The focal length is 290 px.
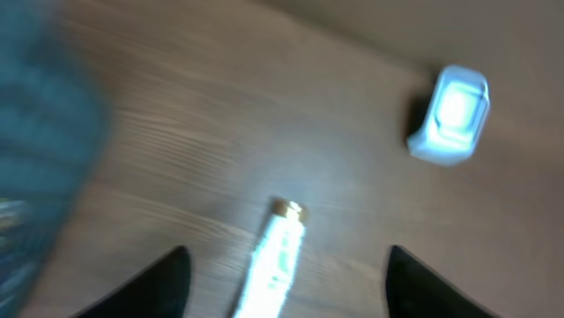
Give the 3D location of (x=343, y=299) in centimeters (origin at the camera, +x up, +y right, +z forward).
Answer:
(-21.6, 9.3, 44.3)

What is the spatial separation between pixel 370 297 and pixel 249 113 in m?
0.350

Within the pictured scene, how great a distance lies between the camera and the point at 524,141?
1.846ft

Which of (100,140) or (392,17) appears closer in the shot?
(100,140)

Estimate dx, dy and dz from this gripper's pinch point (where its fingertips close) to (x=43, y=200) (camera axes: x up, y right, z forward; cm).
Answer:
(-1.1, -26.1, 21.4)

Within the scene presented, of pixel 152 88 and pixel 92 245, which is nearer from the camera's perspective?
pixel 92 245

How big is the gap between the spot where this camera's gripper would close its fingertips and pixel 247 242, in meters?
0.350

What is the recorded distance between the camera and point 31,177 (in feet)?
0.890

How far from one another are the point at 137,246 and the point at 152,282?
38.5 cm

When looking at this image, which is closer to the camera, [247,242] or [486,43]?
[247,242]

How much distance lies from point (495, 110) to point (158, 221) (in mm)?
647

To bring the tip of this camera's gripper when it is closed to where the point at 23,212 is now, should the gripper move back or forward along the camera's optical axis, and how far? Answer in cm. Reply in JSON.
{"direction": "forward", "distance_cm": 18.5}

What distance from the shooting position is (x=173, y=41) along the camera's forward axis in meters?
0.460

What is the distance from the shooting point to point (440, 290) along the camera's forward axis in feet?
0.215

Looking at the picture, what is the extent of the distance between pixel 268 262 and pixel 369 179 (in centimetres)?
21.7

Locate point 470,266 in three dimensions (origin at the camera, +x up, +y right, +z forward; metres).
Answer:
(-0.185, 0.326, 0.494)

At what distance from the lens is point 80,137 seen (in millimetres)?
342

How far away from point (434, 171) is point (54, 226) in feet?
1.936

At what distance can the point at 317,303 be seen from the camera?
434mm

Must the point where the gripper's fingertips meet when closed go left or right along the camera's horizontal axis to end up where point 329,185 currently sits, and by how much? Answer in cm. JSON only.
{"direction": "right", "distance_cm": 7.6}

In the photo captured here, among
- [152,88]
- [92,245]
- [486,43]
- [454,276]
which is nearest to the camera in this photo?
[92,245]

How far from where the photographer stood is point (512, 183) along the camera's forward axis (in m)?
0.540

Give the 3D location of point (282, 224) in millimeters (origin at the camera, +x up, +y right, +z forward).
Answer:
(-91, -1, 403)

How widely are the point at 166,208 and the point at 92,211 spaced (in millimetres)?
99

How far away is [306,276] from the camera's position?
43.7 centimetres

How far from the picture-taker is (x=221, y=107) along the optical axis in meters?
0.457

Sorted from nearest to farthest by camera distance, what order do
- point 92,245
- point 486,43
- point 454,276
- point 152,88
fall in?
1. point 92,245
2. point 152,88
3. point 454,276
4. point 486,43
